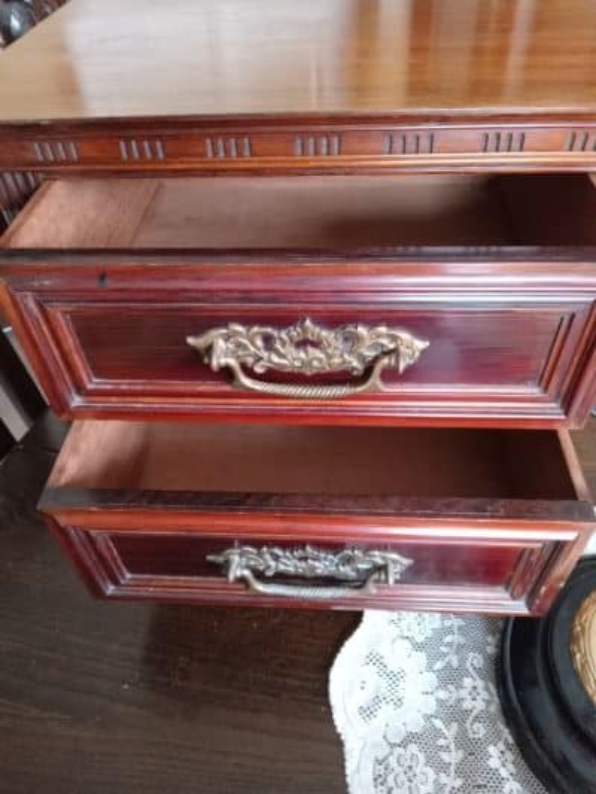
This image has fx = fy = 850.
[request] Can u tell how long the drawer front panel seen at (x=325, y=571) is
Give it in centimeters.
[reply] 27.0 centimeters
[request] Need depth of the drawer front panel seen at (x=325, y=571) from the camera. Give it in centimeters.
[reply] 46.9 centimeters
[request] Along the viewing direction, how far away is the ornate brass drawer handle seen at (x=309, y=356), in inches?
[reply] 16.2 inches
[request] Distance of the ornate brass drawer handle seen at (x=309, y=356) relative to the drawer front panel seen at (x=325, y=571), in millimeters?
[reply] 129 millimeters
